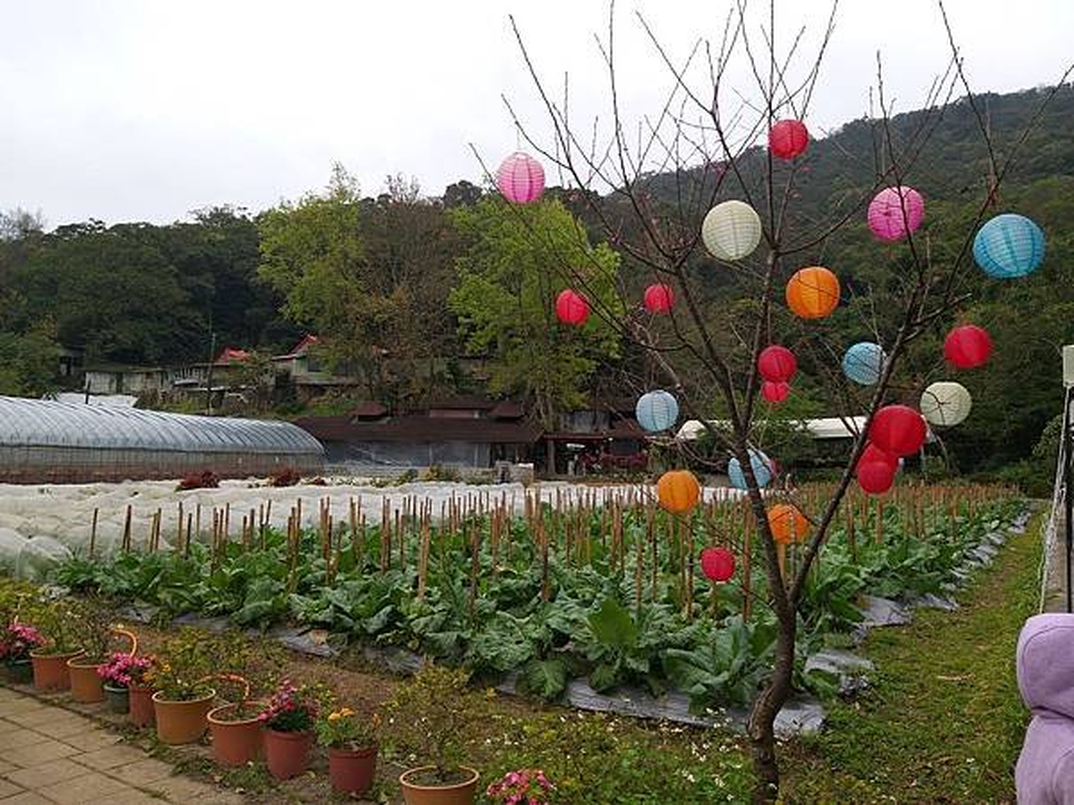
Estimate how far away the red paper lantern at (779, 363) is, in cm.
513.3
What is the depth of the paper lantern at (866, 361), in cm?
546.5
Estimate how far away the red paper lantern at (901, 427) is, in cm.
368.8
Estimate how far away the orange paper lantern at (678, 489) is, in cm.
634.4
